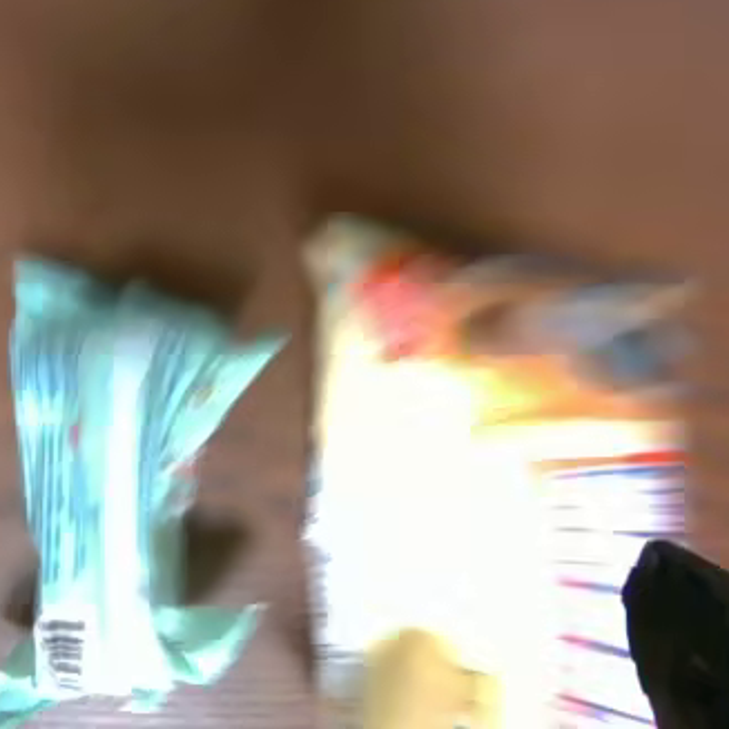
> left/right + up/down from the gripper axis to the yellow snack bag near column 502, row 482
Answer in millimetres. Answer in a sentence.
Move 63 mm right and 47 mm down.
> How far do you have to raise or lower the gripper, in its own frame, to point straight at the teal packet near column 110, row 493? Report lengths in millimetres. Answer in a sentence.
Shift 44 mm down.
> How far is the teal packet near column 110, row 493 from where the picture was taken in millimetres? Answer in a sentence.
That's 181 mm.
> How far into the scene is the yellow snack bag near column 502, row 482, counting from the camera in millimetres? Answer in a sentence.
It's about 188 mm away.
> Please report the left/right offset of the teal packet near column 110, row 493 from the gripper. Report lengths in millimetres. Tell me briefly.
Something like 37 mm left.
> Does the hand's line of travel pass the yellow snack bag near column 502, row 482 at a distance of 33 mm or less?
No
